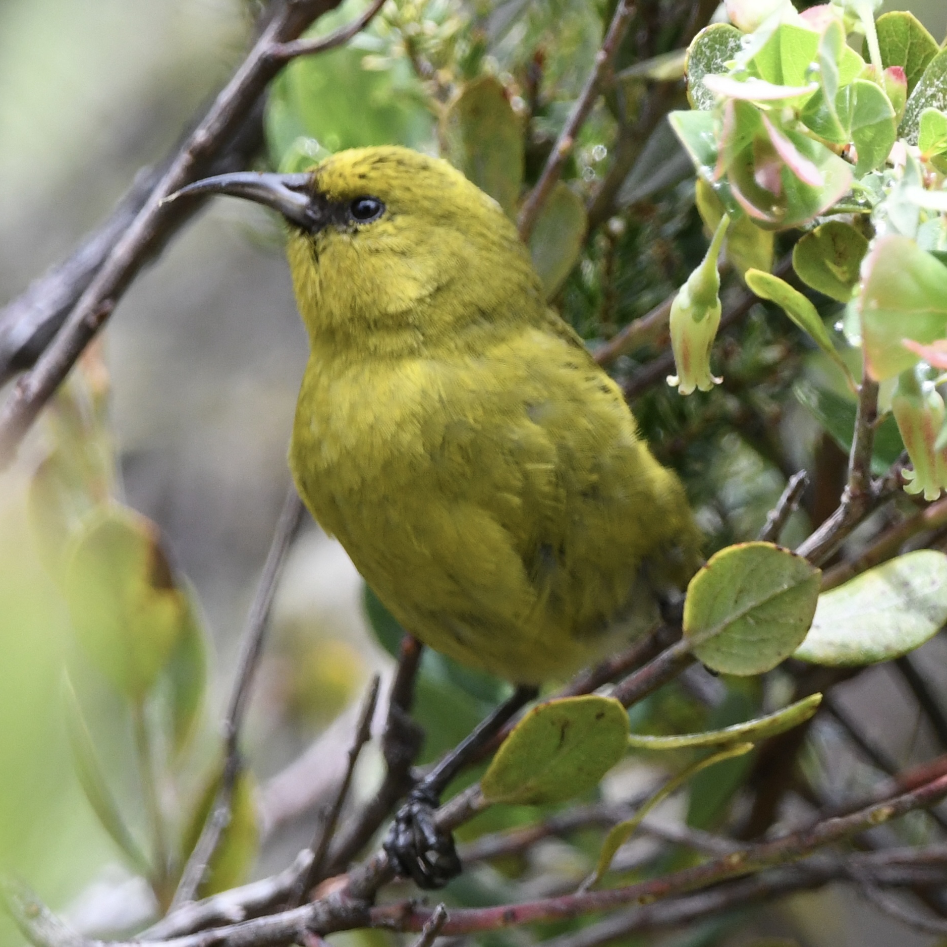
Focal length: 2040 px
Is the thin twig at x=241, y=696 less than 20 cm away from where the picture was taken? no
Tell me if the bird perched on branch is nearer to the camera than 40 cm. yes
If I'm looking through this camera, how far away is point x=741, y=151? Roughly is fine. 22 cm
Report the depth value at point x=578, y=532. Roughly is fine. 31 cm
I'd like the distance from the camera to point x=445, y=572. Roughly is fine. 30 cm
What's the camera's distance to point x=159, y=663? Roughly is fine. 33 cm
